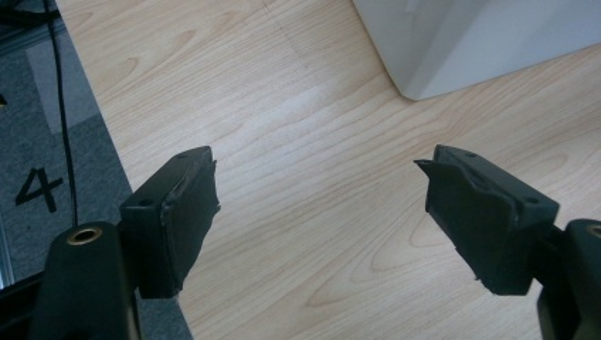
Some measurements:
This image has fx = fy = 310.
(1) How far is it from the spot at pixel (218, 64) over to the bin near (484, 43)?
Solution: About 18.4 cm
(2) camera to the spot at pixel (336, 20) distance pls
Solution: About 25.3 cm
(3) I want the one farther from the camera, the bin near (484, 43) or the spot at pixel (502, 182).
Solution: The bin near (484, 43)
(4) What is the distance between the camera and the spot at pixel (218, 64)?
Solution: About 24.6 cm
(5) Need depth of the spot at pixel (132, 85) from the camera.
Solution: About 24.4 cm
